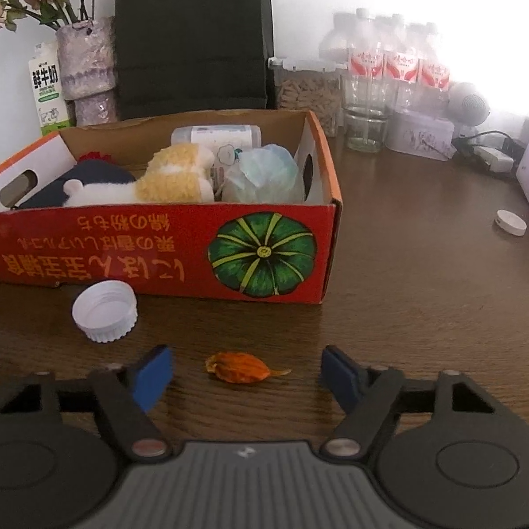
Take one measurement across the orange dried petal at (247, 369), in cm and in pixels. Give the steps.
Actual size: about 1.6 cm
Opposite edges: (247, 352), (247, 384)
Size in the image = 384 - 352 = 32 px
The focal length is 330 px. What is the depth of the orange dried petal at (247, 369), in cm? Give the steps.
Depth = focal length * actual size / size in the image = 330 * 1.6 / 32 = 16.5 cm
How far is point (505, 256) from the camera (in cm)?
23.5
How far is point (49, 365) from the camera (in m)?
0.167
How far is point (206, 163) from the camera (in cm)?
24.8
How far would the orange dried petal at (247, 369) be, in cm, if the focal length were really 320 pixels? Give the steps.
Depth = focal length * actual size / size in the image = 320 * 1.6 / 32 = 16.0 cm
